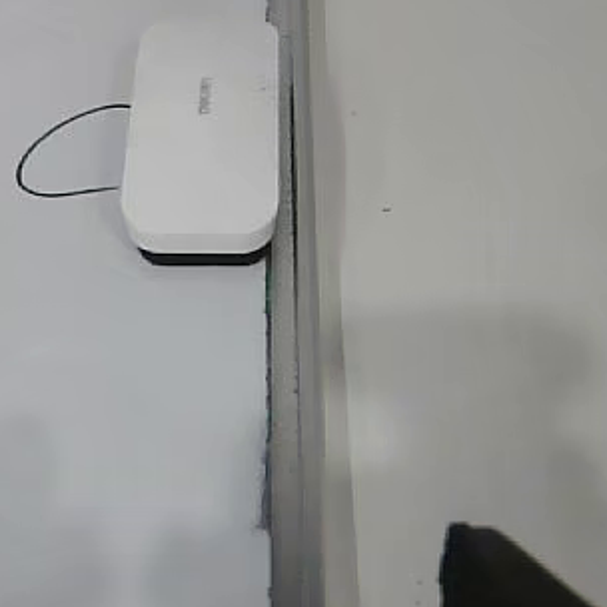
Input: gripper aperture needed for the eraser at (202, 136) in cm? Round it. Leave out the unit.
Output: 6
